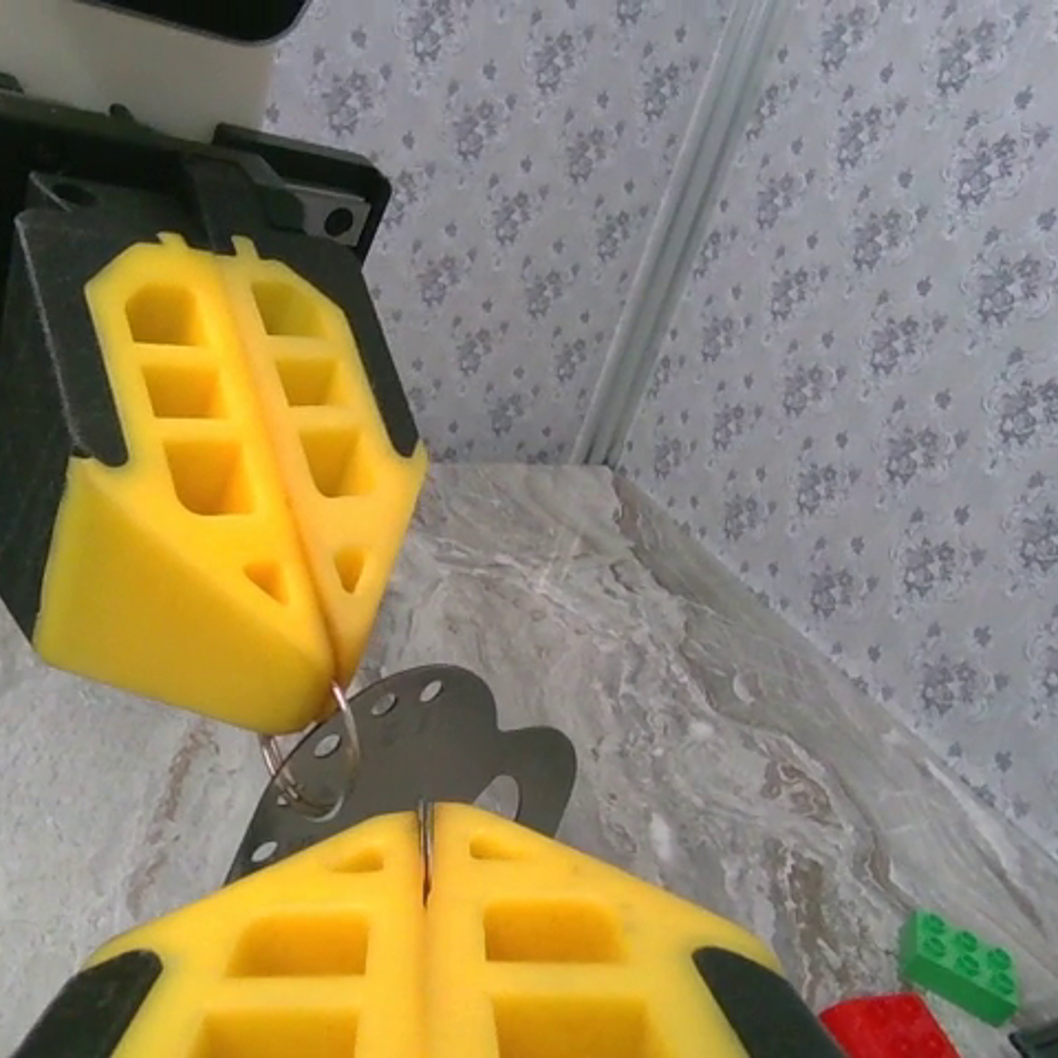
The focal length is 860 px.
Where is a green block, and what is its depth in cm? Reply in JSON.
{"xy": [948, 959], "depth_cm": 42.8}
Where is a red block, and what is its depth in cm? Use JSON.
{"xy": [876, 1026], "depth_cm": 38.5}
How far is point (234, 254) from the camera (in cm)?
12.5
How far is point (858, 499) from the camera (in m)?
0.695
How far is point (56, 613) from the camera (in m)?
0.107
